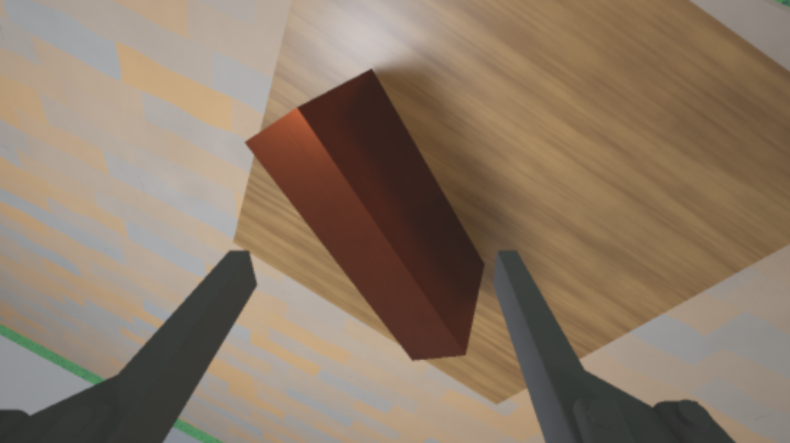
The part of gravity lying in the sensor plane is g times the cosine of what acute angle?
49 degrees.
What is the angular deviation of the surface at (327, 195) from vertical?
90 degrees.
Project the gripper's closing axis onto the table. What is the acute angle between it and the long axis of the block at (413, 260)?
58 degrees.
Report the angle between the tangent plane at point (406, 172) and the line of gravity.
0 degrees.
